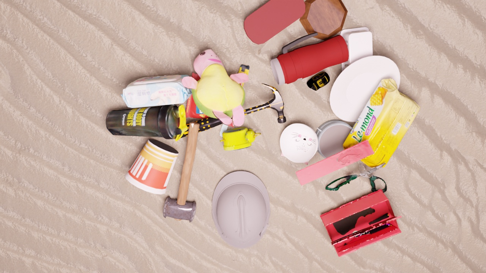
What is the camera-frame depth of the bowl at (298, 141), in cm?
101.7
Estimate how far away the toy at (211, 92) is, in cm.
90.9
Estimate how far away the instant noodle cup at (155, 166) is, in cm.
100.0
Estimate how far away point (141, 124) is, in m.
0.907
